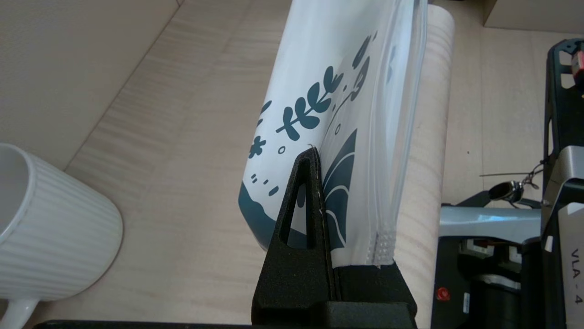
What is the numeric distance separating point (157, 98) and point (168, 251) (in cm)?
18.1

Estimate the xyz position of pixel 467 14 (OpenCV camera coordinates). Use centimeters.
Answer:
(85.8, -76.5, 145.5)

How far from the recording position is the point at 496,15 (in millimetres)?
1308

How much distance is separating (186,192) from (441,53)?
1.013 feet

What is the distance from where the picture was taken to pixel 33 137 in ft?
0.93

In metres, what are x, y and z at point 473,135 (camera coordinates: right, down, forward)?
(0.702, -0.134, 1.156)

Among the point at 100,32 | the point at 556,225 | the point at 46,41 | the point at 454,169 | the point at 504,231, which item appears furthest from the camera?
the point at 454,169

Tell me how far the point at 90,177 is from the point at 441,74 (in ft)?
1.25

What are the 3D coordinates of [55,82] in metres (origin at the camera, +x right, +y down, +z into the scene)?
(-0.234, -0.086, 0.290)

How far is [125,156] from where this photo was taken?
307 millimetres

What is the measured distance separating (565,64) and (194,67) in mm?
570

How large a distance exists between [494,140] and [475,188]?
0.23 meters

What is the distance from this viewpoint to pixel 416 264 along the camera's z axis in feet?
0.75

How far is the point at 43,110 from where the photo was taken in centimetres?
28.6

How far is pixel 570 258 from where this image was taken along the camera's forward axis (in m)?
0.34

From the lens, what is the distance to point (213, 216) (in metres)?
0.26

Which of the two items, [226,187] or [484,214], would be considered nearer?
[226,187]

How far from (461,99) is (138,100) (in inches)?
50.00

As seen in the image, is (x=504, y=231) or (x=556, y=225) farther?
(x=504, y=231)

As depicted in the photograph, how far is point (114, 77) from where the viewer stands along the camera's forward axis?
0.35 meters

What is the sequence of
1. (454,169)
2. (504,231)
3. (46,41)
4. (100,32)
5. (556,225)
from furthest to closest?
(454,169) → (504,231) → (556,225) → (100,32) → (46,41)

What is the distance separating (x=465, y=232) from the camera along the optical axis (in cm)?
73.6
